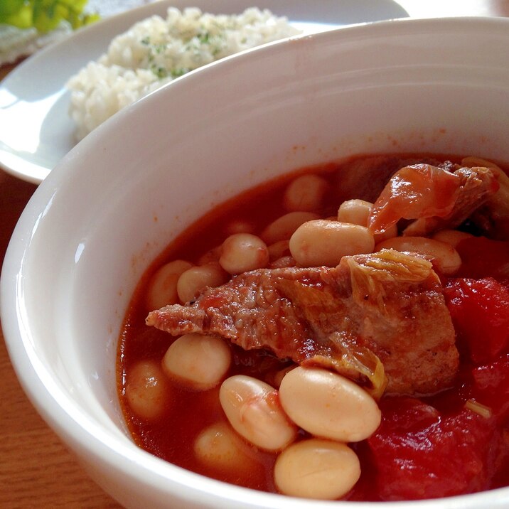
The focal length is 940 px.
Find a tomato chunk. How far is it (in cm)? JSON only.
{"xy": [431, 451], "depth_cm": 16.6}
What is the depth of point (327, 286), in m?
0.18
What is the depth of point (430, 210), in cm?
19.8
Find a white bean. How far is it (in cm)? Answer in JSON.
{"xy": [328, 404], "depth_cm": 16.6}
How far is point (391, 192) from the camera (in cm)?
19.9
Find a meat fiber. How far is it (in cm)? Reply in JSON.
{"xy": [336, 320], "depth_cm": 18.3}
